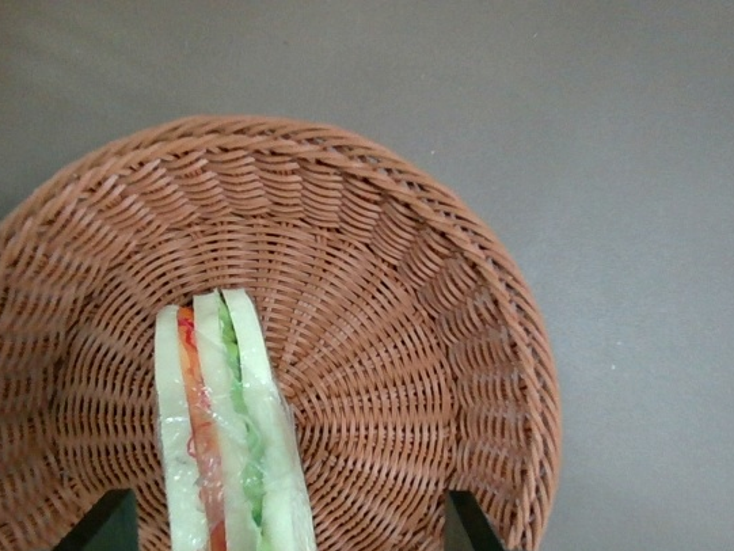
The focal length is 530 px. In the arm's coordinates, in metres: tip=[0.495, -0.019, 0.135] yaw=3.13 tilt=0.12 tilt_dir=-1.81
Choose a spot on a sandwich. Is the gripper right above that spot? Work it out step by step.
Sandwich: at (228, 468)
Where the gripper would land: (301, 454)
Error right in the picture ≈ -0.027 m
Error up in the picture ≈ 0.000 m
Picture right, in the arm's axes = (cos(yaw), sin(yaw)) = (cos(3.13), sin(3.13)) = (-1.000, 0.012)
Picture up, in the arm's axes = (-sin(yaw), cos(yaw)) = (-0.012, -1.000)
Move = error right · picture right + error up · picture up = -0.027 · (-1.000, 0.012) + 0.000 · (-0.012, -1.000) = (0.027, 0.000) m
Target = tip + move = (0.495, -0.019) + (0.027, 0.000) = (0.522, -0.019) m
Distance to move = √(0.027² + 0.000²) = 0.027 m
Lined up (within 0.02 m)? 0.027 ≥ 0.02, so no
